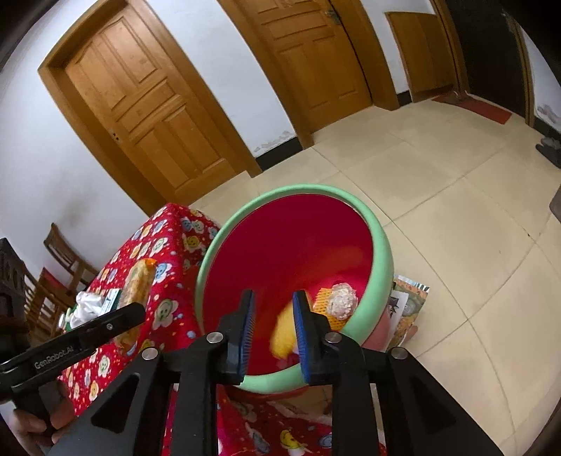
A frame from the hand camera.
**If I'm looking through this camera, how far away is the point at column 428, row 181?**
820 mm

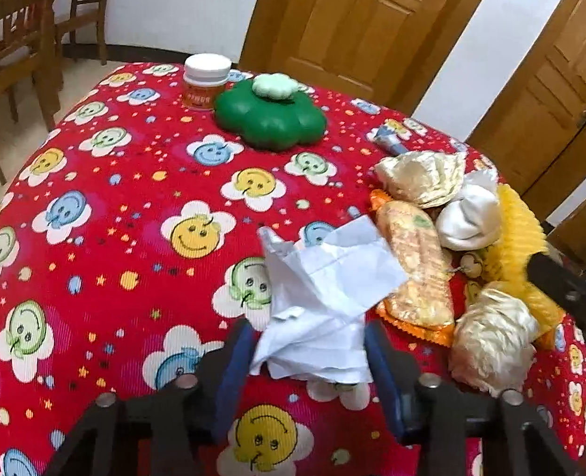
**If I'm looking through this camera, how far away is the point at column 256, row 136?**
202 mm

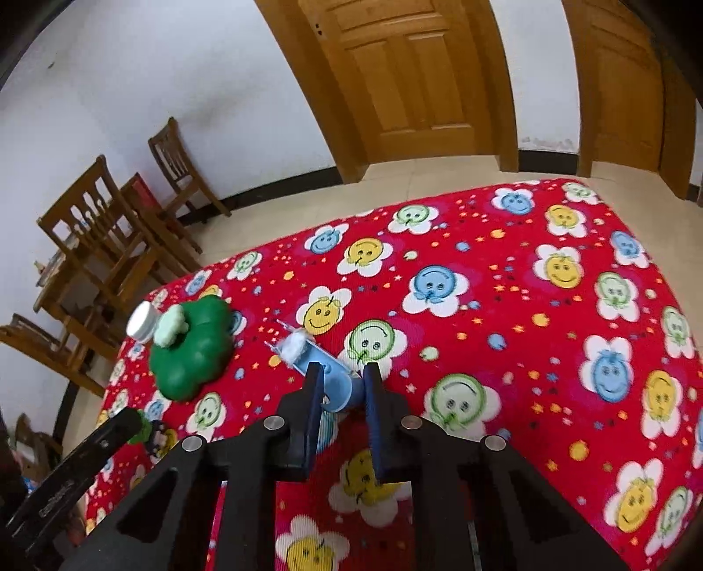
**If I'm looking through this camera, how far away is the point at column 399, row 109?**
1180 mm

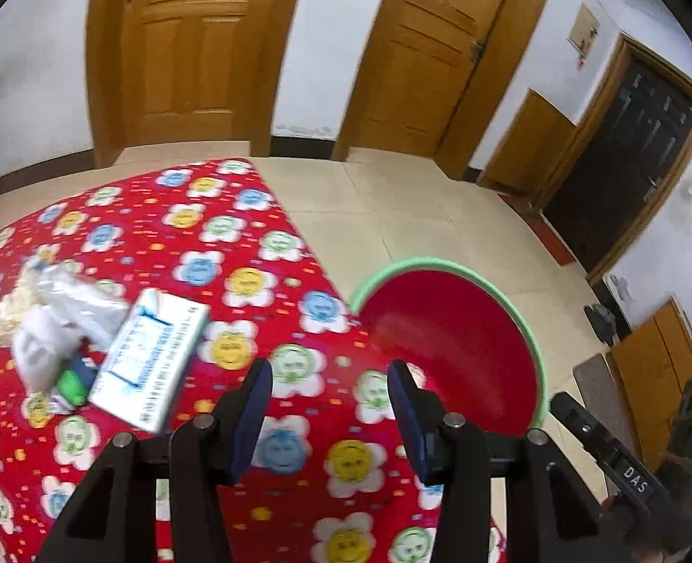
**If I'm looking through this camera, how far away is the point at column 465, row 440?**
66 mm

